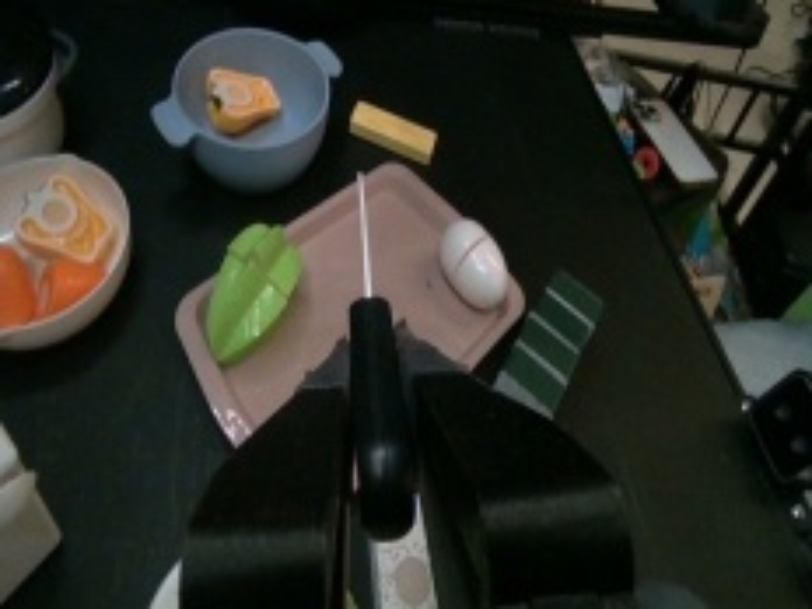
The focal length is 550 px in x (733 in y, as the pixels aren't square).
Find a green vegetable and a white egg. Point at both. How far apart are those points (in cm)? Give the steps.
Green vegetable: at (260, 274), depth ~ 34.6 cm
White egg: at (474, 264), depth ~ 38.0 cm
Difference across the image ~ 14.1 cm
Depth difference = 38.0 - 34.6 = 3.4 cm
Total distance = sqrt(difference across the image**2 + depth difference**2) = sqrt(14.1**2 + 3.4**2) = 14.5 cm
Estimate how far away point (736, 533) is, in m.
0.345
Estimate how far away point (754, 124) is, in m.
1.460
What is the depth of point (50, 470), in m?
0.306
